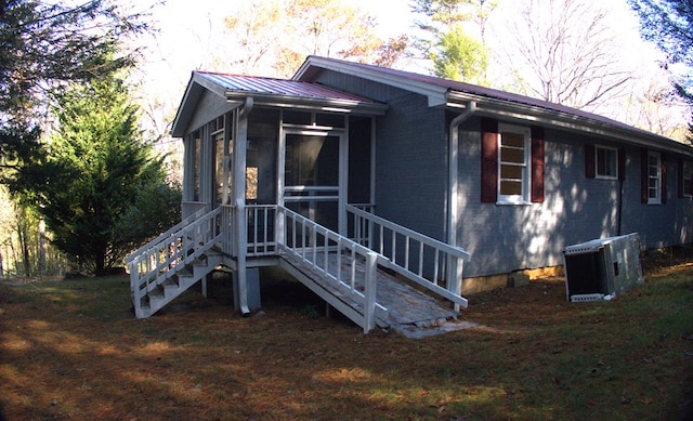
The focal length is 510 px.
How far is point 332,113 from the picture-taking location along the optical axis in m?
8.59

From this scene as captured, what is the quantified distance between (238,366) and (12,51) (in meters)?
7.67

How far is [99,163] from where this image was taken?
599 inches

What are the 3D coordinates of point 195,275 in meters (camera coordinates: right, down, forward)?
(-2.36, 1.01, 8.02)

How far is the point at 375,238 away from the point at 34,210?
12.0m

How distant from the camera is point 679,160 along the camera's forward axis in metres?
14.4

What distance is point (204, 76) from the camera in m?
8.57

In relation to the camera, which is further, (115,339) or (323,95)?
(323,95)

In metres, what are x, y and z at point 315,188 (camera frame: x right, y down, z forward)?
(-0.52, -0.36, 8.62)

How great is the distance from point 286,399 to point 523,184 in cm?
646

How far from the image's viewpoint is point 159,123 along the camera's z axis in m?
27.3

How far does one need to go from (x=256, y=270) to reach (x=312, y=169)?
6.29 feet

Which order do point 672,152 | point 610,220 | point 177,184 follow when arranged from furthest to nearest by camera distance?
point 177,184, point 672,152, point 610,220

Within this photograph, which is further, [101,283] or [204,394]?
[101,283]

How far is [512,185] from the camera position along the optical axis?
9.09 meters

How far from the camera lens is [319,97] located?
7.97 metres

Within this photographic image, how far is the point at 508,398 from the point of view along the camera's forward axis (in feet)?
12.9

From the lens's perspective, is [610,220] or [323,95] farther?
[610,220]

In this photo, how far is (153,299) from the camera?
7863 millimetres

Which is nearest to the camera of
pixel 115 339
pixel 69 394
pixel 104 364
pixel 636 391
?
pixel 636 391

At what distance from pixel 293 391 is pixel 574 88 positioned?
2811cm

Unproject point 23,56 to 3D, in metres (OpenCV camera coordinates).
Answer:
(-5.83, -2.77, 9.27)

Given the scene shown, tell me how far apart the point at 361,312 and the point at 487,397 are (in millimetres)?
2471
